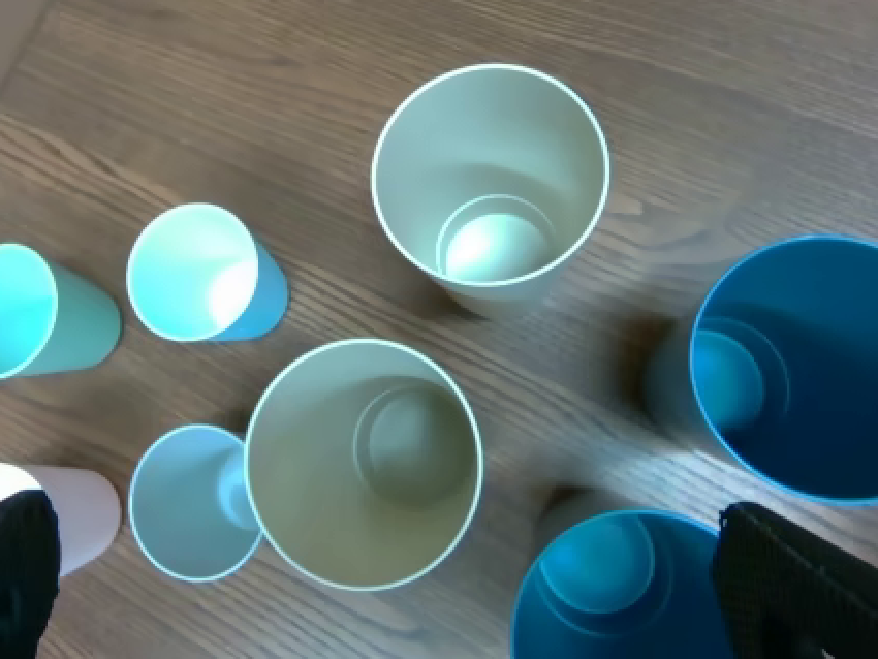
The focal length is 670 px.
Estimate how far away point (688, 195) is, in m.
0.405
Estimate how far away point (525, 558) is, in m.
0.384
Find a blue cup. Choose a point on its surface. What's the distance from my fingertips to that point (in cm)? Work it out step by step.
Where the fingertips would meet: pixel (387, 527), depth: about 9.5 cm
Blue cup: pixel (29, 319), depth: about 44.5 cm
Forward = object depth - fingertip depth = 44.5 - 9.5 = 35.0 cm
Right of the fingertips: about -24.2 cm
Down from the fingertips: about -1.4 cm
Straight-line distance = sqrt(forward^2 + right^2 + down^2) = sqrt(35.0^2 + (-24.2)^2 + (-1.4)^2) = 42.6 cm
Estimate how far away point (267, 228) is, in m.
0.452
